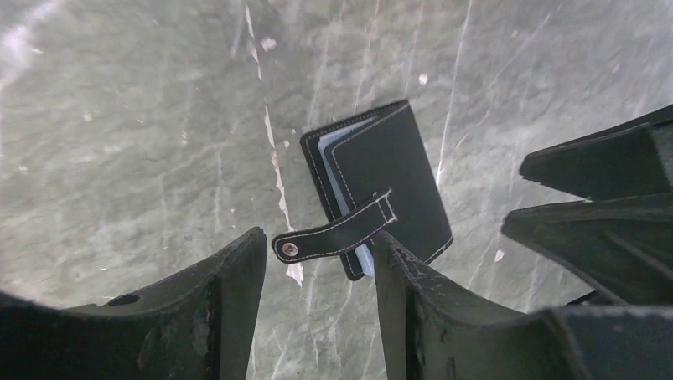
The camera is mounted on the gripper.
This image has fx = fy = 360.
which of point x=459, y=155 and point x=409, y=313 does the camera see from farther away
point x=459, y=155
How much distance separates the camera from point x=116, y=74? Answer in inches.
approximately 7.4 inches
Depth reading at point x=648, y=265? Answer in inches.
approximately 5.1 inches
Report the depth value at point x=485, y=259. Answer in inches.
approximately 11.7 inches
